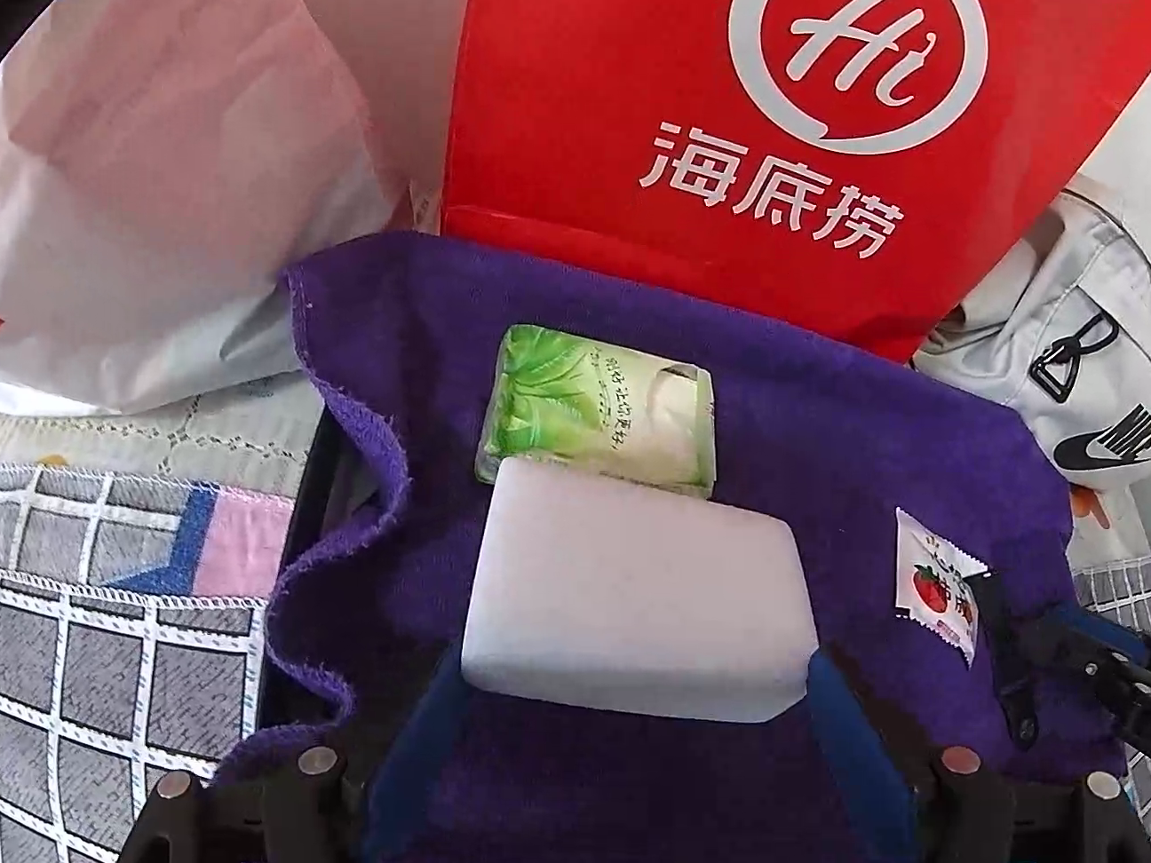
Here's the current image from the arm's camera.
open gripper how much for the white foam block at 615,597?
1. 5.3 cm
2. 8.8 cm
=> 1. 5.3 cm
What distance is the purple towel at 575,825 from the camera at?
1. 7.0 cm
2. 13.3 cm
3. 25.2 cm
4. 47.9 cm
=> 2. 13.3 cm
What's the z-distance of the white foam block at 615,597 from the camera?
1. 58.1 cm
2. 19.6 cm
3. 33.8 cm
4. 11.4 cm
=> 4. 11.4 cm
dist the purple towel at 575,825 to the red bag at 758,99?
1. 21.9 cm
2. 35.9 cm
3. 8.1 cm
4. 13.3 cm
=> 1. 21.9 cm
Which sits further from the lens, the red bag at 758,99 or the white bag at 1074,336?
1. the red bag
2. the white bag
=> 2. the white bag
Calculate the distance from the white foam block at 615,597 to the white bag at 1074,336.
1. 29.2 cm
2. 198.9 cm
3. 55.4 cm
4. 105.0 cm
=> 1. 29.2 cm
